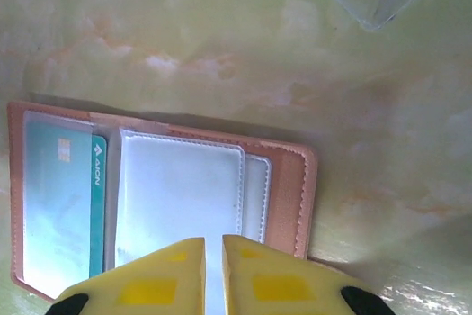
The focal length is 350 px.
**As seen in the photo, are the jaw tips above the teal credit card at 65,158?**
No.

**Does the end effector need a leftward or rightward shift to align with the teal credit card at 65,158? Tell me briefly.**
Confirmed: left.

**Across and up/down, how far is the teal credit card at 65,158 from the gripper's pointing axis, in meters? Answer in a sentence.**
Move 0.074 metres left and 0.023 metres down.

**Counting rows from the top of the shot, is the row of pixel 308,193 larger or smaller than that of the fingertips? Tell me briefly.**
The row number is smaller for pixel 308,193.

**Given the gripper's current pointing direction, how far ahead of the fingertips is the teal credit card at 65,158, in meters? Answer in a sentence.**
It's 0.083 metres.

